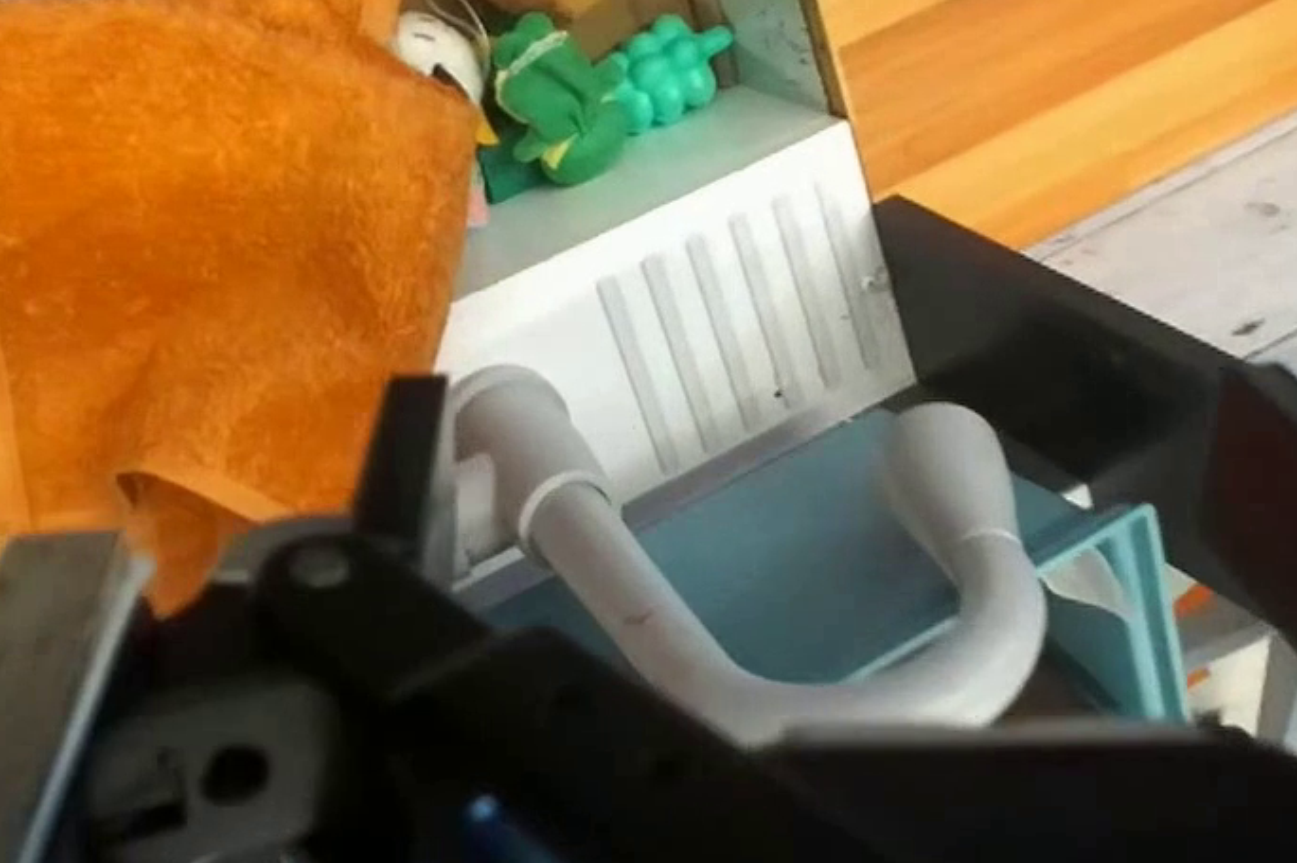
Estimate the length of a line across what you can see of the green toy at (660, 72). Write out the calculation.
Physical span ≈ 5.5 cm
Edge pixels: (614, 95), (733, 36)
Apparent span = sqrt((733 - 614)^2 + (95 - 36)^2) = 133 px
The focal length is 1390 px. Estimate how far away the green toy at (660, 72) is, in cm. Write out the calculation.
Distance from the camera = focal length * physical span / apparent span = 1390 * 5.5 / 133 = 57.5 cm
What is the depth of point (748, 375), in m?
0.516
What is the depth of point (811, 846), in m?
0.076
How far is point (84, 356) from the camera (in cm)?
42.1
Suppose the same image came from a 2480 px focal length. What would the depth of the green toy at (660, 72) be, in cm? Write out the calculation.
Distance from the camera = focal length * physical span / apparent span = 2480 * 5.5 / 133 = 102.6 cm
